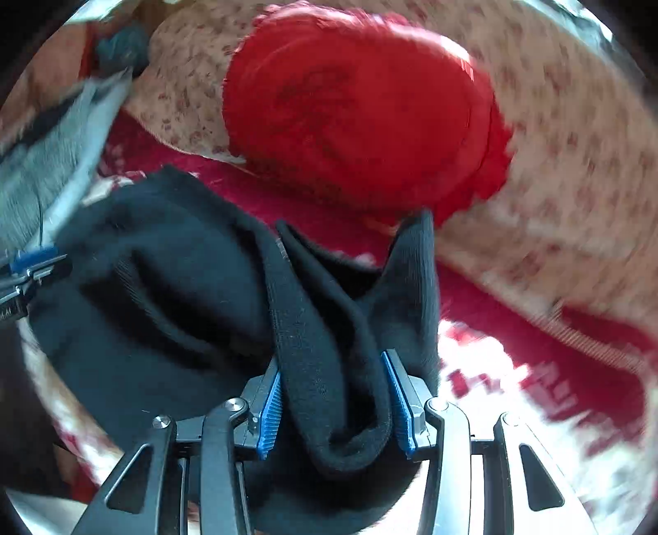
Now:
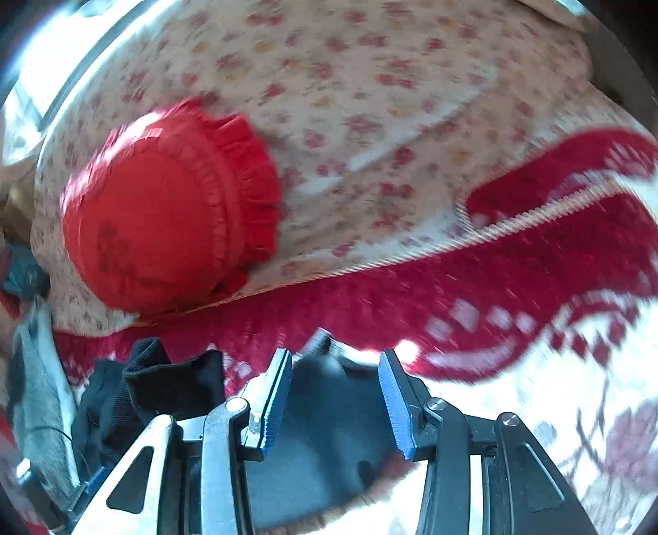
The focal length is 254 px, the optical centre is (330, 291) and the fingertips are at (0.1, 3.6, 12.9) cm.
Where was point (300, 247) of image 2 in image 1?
[452, 239]
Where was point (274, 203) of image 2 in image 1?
[480, 199]
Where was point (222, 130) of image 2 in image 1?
[499, 124]
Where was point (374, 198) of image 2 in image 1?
[520, 255]
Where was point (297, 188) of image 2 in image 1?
[489, 201]
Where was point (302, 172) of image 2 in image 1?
[501, 195]
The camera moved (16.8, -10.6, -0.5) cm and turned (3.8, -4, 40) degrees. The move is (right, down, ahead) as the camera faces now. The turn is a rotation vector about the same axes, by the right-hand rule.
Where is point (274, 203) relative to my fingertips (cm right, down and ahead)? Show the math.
Match in image 1: (480, 199)
Lens distortion: too large to triangulate
Depth by eye ≈ 29.1 cm
Right of the camera ≈ -6.8 cm
Down from the camera ≈ -10.7 cm
Offset = (right, down, depth) - fingertips = (-6.8, -10.7, 29.1) - (0.1, 3.6, 12.9) = (-6.9, -14.3, 16.2) cm
Between the fingers? no
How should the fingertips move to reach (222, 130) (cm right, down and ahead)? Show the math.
Match in image 1: (499, 124)
Lens distortion: too large to triangulate
Depth by eye ≈ 22.5 cm
Right of the camera ≈ -12.2 cm
Down from the camera ≈ -18.2 cm
Offset = (right, down, depth) - fingertips = (-12.2, -18.2, 22.5) - (0.1, 3.6, 12.9) = (-12.3, -21.8, 9.6) cm
Between the fingers? no
